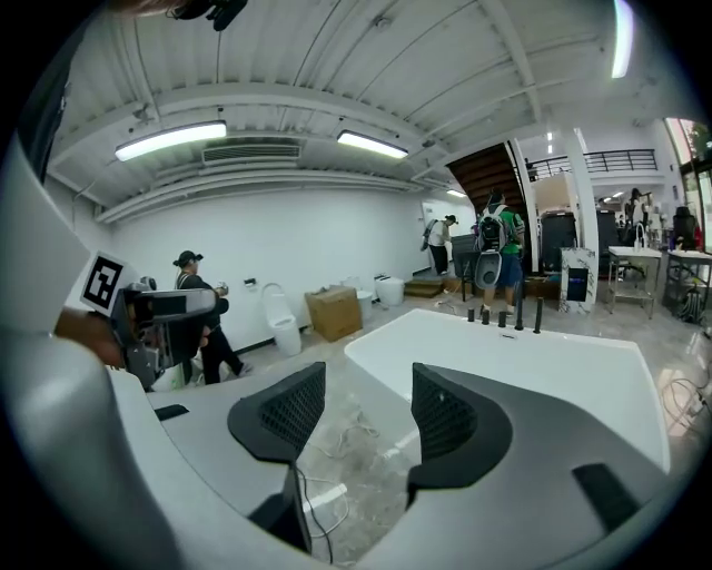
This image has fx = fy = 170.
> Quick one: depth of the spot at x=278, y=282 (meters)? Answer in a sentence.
Judging by eye, the spot at x=278, y=282 is 2.59 m from the camera.
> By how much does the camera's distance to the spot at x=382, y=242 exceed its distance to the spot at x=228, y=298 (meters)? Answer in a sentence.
The spot at x=382, y=242 sits deeper in the scene than the spot at x=228, y=298, by 1.61 m.
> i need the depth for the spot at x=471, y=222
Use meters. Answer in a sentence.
The spot at x=471, y=222 sits 6.09 m from the camera.
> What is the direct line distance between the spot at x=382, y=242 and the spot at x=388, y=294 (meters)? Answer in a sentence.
The segment joining the spot at x=382, y=242 and the spot at x=388, y=294 has a length of 1.25 m.
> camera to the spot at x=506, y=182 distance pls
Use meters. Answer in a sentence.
The spot at x=506, y=182 sits 2.69 m from the camera.
